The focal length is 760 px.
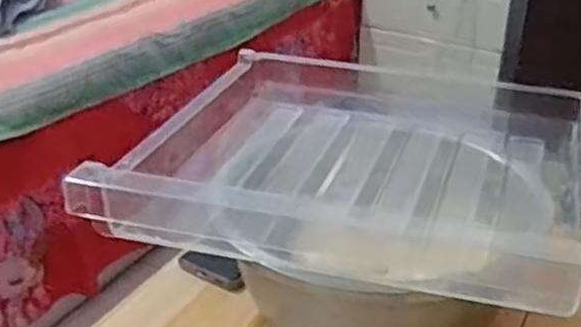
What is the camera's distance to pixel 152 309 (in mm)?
711

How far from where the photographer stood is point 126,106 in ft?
4.832

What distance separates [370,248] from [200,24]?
1166 mm

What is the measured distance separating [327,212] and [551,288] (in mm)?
192

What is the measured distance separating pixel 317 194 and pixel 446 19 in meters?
1.564

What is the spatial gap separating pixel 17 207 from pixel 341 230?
838 mm

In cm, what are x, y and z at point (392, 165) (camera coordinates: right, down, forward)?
(9.6, 0.1, 69.9)

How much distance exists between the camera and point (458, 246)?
57.6cm

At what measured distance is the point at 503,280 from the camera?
53.6 centimetres

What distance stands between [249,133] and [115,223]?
0.216 m

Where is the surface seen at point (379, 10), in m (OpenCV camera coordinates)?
(0.262, -0.443, 2.189)

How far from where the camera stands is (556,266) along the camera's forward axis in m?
0.542

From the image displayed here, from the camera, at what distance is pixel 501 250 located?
0.569 meters

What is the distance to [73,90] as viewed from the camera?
53.60 inches

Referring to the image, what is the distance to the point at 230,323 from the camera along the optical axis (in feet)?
2.256

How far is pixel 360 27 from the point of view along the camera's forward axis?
2244 mm

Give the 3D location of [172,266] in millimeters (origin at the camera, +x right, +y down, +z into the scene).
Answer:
(-116, 104, 771)
